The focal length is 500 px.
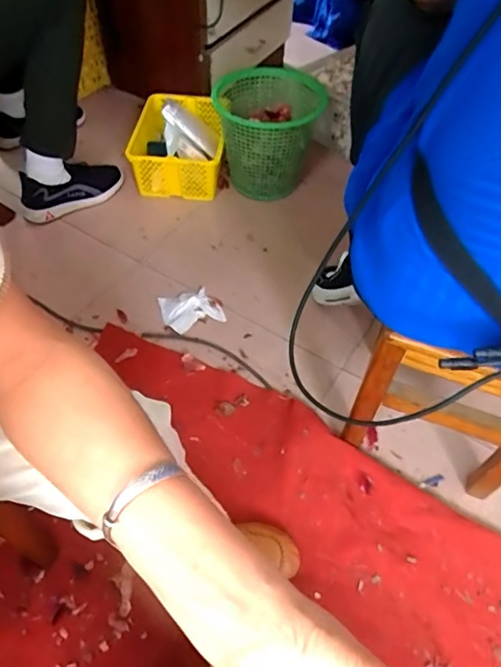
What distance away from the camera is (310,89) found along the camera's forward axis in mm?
1152

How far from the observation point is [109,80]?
4.996ft

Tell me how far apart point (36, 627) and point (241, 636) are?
0.554 metres

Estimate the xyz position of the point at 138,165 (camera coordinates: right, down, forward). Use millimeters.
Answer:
(-260, -387, 1163)

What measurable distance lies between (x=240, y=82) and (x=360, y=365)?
2.384 ft

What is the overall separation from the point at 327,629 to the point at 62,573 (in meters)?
0.585

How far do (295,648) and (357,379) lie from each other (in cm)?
71.4

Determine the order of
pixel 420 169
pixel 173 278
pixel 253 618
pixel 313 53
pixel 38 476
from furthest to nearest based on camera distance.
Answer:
pixel 313 53, pixel 173 278, pixel 420 169, pixel 38 476, pixel 253 618

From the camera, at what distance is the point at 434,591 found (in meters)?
0.711

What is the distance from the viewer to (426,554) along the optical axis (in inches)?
28.65

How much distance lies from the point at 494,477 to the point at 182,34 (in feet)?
4.084

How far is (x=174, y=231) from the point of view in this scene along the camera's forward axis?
1.156m

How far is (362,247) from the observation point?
56.0 cm

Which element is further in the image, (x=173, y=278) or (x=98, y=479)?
(x=173, y=278)

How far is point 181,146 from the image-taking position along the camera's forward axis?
48.12 inches

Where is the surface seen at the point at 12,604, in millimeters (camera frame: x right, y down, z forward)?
(-326, 371, 664)

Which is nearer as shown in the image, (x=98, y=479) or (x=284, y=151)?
(x=98, y=479)

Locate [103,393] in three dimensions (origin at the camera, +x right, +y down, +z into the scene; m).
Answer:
(-0.089, 0.037, 0.301)

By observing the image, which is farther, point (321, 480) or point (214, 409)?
point (214, 409)

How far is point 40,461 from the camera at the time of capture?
298mm

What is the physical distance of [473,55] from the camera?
39.1 centimetres

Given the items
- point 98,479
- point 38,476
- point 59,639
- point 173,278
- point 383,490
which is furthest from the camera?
point 173,278

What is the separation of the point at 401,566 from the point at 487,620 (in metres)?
0.128
